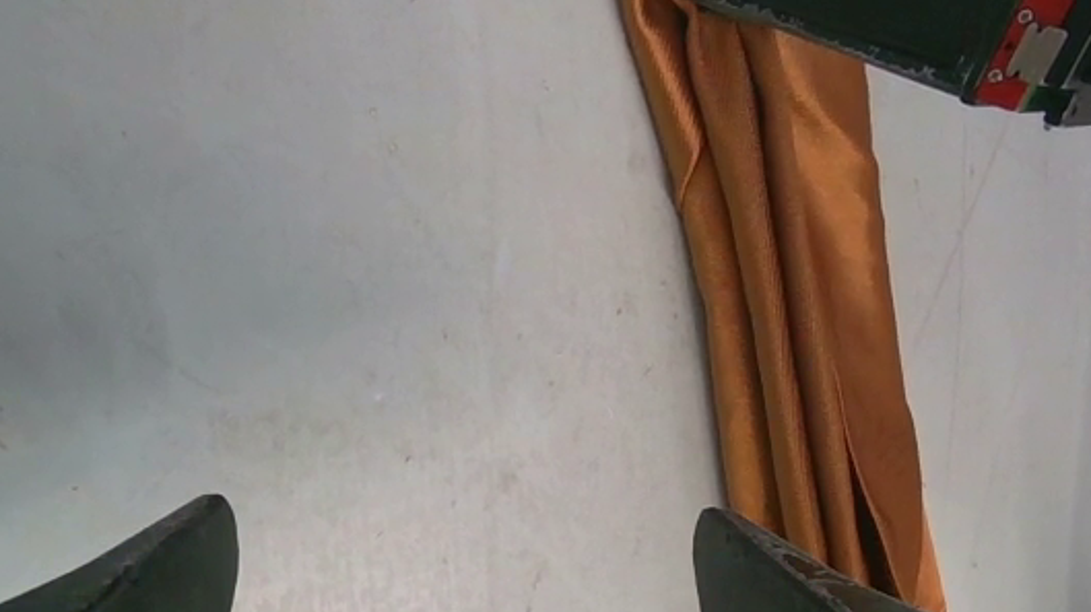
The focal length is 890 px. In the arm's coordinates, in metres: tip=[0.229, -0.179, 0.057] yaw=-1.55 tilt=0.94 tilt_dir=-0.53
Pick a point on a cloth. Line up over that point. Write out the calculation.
Cloth: at (753, 95)
Spot straight below the gripper: (324, 483)
Offset right in the picture ≈ 0.119 m
Offset up in the picture ≈ 0.093 m
Picture right, in the arm's axes = (cos(yaw), sin(yaw)) = (cos(-1.55), sin(-1.55)) = (0.021, -1.000)
Picture up, in the arm's axes = (-sin(yaw), cos(yaw)) = (1.000, 0.021)
Move = offset right × picture right + offset up × picture up = 0.119 × (0.021, -1.000) + 0.093 × (1.000, 0.021) = (0.095, -0.117) m
New position = tip + move = (0.229, -0.179) + (0.095, -0.117) = (0.324, -0.296) m
Distance to move = √(0.095² + (-0.117)²) = 0.151 m
Lined up before the move (within 0.02 m)? 0.151 ≥ 0.02, so no
